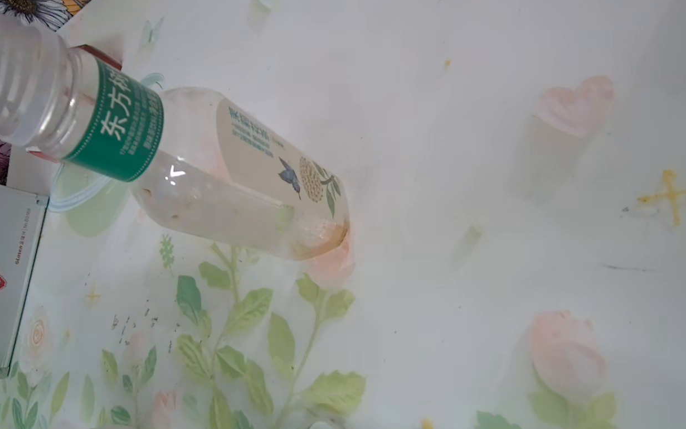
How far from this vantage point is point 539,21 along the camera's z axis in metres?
0.245

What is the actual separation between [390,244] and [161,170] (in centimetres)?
15.2

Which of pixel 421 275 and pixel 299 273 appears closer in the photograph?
pixel 421 275

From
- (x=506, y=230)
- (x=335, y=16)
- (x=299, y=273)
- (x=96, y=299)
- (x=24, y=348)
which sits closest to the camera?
(x=506, y=230)

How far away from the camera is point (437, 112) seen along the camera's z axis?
0.870 feet

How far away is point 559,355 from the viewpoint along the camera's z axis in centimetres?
19.6

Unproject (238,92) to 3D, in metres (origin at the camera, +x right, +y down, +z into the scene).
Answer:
(-0.102, -0.109, 0.377)

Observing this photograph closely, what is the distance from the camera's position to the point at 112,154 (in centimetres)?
15.1

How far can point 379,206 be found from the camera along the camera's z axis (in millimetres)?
271

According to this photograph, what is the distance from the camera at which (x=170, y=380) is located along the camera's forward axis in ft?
1.114

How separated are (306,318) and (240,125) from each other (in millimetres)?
146

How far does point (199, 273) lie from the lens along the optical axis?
1.151ft

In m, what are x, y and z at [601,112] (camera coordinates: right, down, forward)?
(0.143, -0.051, 0.216)

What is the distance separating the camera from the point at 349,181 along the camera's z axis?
11.35 inches

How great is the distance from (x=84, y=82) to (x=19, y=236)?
1.728 ft

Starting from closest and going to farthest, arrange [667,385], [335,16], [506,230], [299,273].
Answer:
[667,385], [506,230], [299,273], [335,16]

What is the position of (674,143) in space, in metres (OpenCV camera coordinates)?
(0.167, -0.032, 0.196)

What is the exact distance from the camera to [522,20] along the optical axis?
0.251 meters

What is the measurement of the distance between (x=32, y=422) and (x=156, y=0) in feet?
1.728

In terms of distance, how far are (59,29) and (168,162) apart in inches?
26.43

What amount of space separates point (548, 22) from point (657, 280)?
154 mm

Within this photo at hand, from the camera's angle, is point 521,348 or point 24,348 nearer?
point 521,348

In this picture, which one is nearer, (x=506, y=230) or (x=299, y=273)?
(x=506, y=230)
